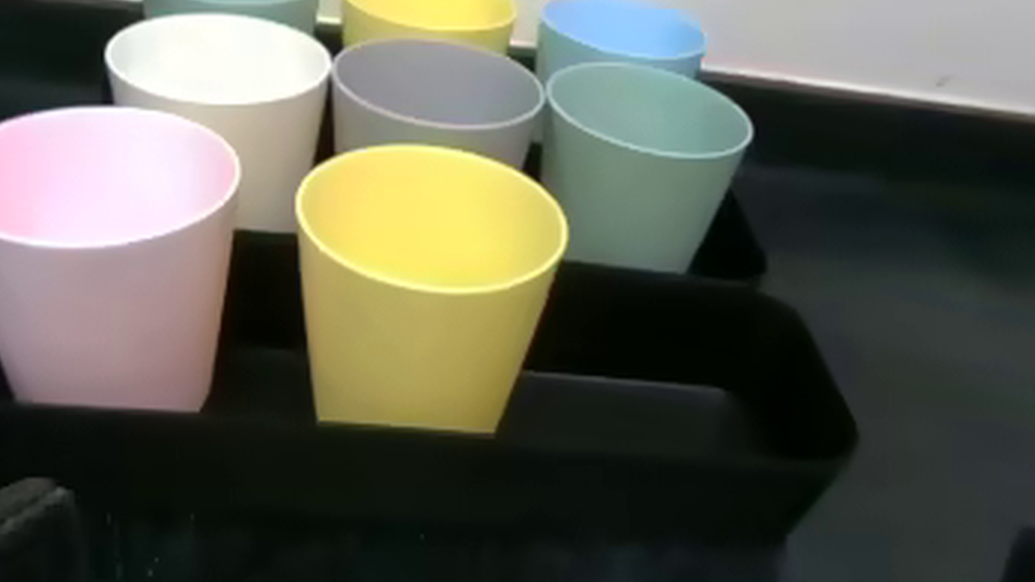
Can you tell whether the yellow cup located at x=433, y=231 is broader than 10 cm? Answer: no
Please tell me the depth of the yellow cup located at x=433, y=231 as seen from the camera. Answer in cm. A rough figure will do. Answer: roughly 30 cm
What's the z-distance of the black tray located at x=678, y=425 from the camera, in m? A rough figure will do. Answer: roughly 0.34 m
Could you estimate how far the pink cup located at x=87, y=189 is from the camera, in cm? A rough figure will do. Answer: roughly 29 cm
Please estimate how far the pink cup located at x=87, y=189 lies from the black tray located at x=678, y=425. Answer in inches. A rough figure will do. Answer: roughly 8 in
